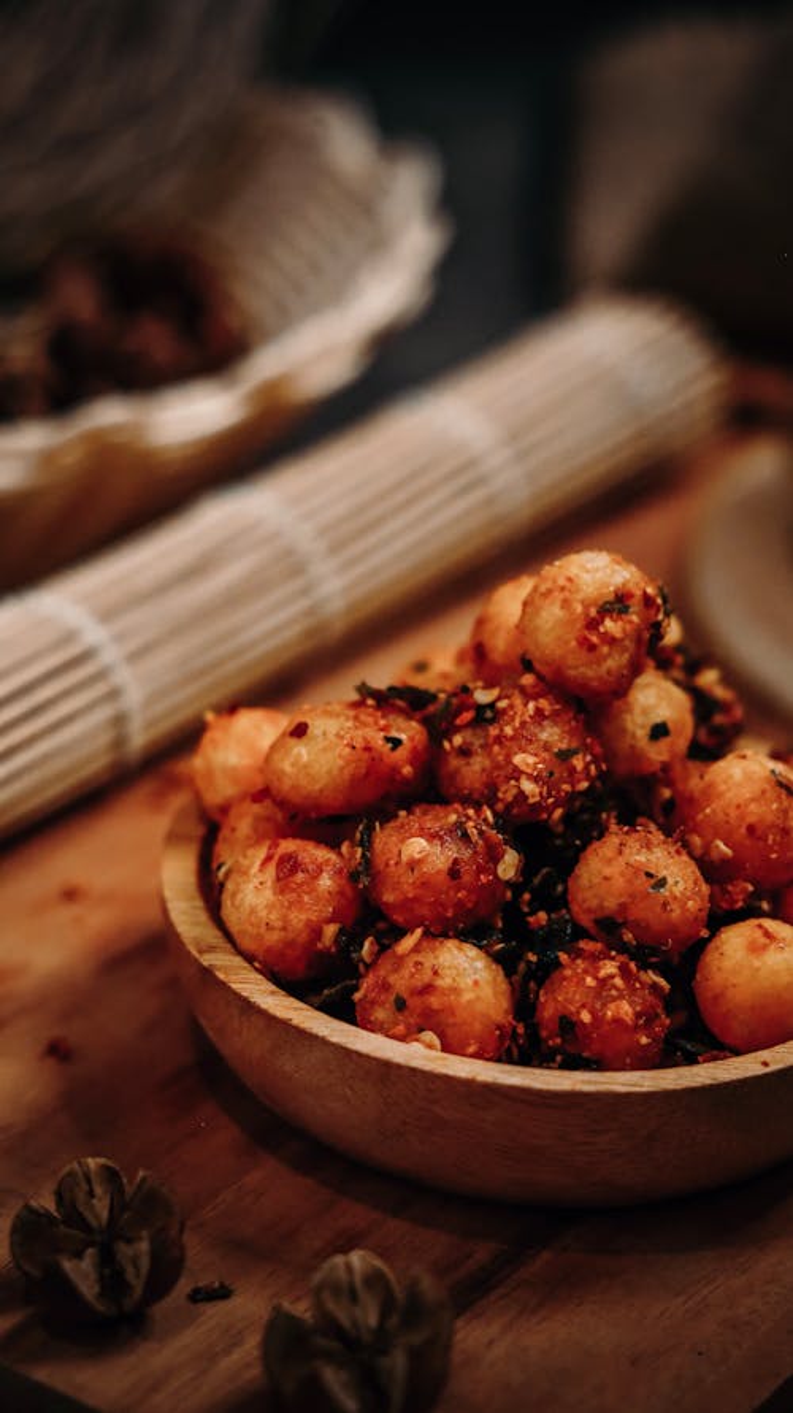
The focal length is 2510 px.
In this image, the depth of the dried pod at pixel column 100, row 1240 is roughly 370 mm.
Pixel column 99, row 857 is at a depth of 488 mm.
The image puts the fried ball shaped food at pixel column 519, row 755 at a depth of 388 mm.
